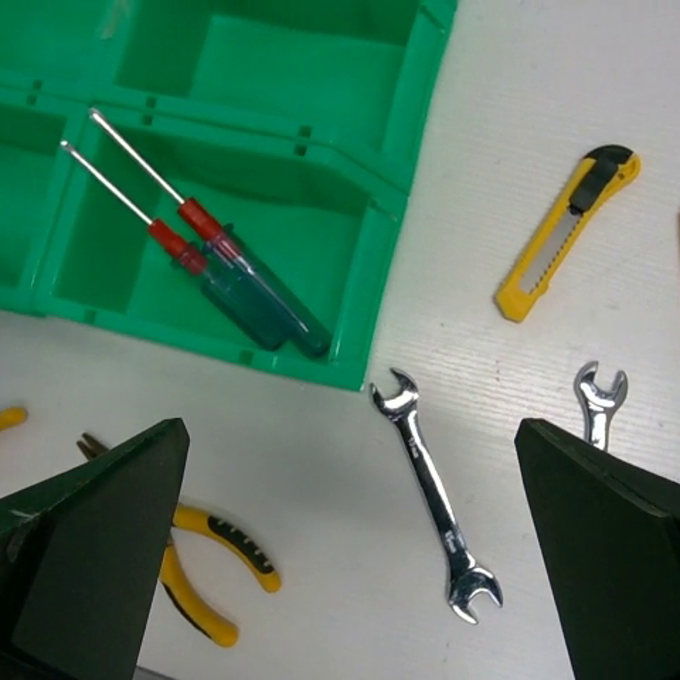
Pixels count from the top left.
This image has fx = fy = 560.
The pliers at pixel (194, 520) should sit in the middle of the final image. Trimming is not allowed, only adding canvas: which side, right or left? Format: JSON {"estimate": "left"}
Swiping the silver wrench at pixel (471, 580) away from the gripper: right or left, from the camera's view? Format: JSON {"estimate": "right"}
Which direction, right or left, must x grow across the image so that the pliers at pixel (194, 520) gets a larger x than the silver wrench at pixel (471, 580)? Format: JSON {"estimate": "left"}
